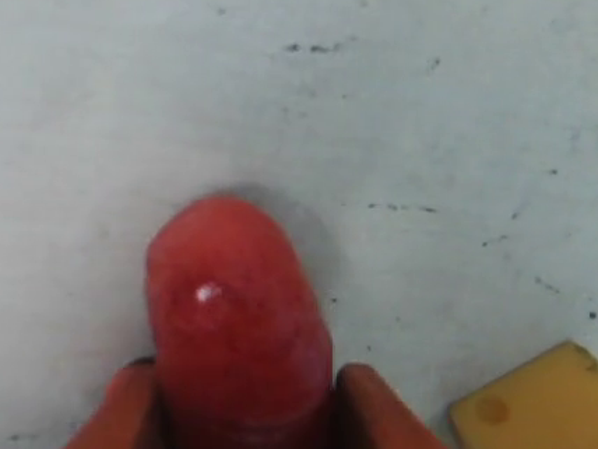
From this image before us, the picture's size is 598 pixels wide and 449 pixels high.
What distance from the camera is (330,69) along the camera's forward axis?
0.349ft

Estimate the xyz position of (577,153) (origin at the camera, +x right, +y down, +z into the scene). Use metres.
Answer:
(0.052, -0.013, 0.134)

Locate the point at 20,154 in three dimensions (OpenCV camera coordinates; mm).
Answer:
(-38, -10, 93)

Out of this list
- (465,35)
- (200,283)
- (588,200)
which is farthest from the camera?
(588,200)

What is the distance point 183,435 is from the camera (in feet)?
0.328

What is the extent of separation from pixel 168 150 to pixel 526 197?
7.0 centimetres

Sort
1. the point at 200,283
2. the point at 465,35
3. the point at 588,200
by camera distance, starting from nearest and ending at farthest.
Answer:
the point at 200,283 → the point at 465,35 → the point at 588,200

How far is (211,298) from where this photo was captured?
9.0 cm

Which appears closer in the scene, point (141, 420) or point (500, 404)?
point (141, 420)

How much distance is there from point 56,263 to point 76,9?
0.122 ft

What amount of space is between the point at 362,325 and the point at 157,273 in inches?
2.03

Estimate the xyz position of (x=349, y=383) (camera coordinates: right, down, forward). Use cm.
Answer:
(0.8, 2.5, 11.0)

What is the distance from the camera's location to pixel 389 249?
0.127 metres

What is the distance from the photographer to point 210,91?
3.94 inches

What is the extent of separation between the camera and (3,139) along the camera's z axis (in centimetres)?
9.1

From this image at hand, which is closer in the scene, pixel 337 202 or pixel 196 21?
pixel 196 21

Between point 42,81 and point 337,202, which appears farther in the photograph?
point 337,202

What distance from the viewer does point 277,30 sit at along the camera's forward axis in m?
0.100

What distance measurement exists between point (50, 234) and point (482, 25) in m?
0.075

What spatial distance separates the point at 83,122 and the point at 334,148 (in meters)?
0.040

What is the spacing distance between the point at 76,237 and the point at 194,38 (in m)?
0.034

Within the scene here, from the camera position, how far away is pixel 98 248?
0.103 m

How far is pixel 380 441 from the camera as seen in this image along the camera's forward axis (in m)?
0.094
